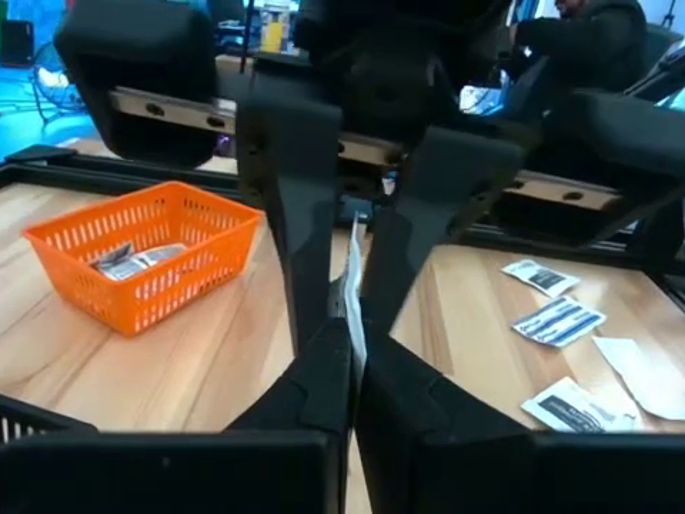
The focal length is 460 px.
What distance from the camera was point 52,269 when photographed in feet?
1.081

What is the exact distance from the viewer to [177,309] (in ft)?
1.190

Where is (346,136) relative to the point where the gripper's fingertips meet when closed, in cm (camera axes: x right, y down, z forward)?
(-0.1, -6.0, 4.6)

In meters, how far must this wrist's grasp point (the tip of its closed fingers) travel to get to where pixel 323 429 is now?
0.052

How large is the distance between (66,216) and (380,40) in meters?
0.318

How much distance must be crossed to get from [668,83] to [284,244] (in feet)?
1.531

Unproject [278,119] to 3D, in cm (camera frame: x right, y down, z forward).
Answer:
(-2.0, -4.2, 14.0)

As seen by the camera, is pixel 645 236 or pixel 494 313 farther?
pixel 645 236

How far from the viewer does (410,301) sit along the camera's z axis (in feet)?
1.377

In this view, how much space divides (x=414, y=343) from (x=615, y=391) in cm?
14.7

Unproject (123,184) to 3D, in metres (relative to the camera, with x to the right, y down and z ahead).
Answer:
(-0.264, -0.087, 0.536)

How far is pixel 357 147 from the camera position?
6.17 inches

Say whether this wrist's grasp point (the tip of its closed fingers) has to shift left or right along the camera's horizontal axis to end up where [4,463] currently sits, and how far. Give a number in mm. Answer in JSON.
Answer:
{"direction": "left", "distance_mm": 27}

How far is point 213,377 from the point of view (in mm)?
305

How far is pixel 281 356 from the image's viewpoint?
1.091 ft

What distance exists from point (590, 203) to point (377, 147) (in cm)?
7.2

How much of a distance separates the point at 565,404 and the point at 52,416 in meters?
0.314

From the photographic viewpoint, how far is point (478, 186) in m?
0.151

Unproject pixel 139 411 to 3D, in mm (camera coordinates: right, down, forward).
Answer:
(-124, 94, 271)

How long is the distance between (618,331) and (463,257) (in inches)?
6.22

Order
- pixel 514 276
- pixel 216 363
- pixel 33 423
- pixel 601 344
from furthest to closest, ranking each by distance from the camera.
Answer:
pixel 514 276
pixel 601 344
pixel 216 363
pixel 33 423

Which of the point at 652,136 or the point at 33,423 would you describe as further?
the point at 33,423

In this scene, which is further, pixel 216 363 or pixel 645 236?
pixel 645 236

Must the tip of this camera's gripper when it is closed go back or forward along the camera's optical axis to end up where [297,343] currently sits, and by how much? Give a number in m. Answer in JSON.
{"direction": "forward", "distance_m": 0.024}

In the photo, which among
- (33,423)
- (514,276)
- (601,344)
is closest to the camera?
(33,423)

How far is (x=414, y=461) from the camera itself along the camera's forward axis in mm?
61

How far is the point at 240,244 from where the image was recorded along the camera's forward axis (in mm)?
397
